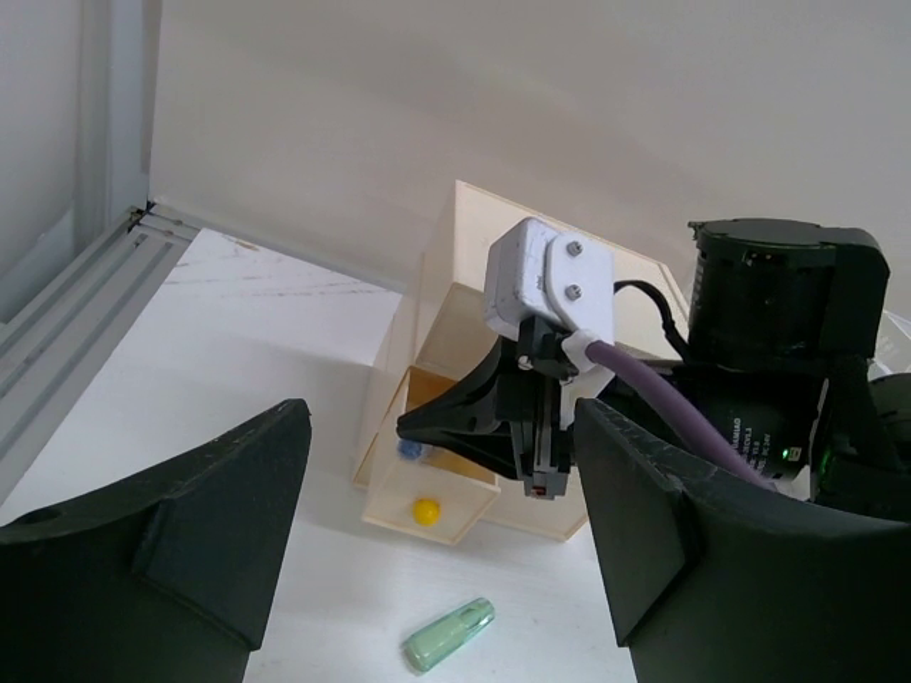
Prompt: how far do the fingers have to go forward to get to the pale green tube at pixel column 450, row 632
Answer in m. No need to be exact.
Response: around 0.02 meters

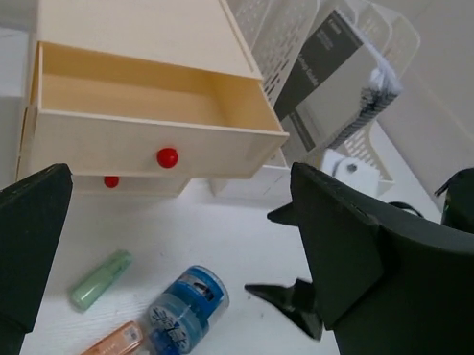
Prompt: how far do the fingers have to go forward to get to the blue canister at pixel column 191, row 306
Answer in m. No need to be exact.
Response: around 0.02 meters

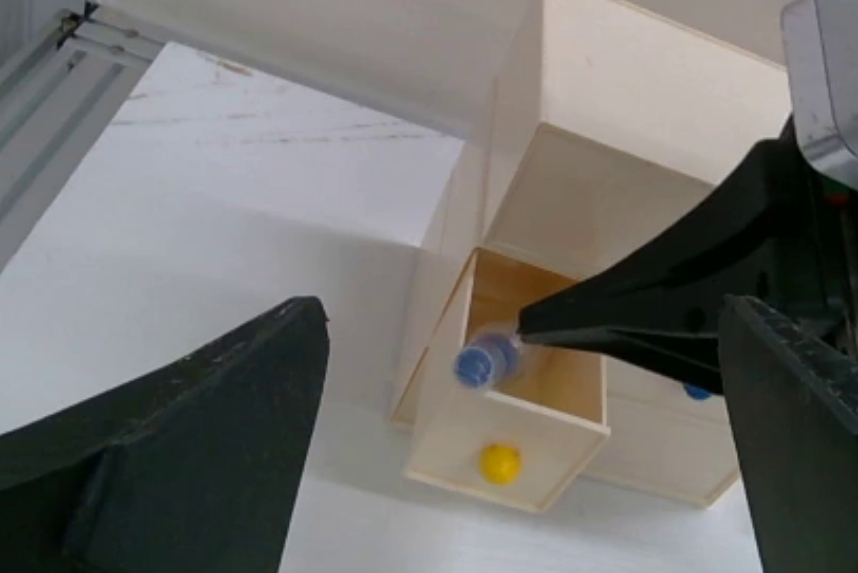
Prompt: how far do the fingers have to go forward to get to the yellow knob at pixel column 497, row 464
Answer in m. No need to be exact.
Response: around 0.07 meters

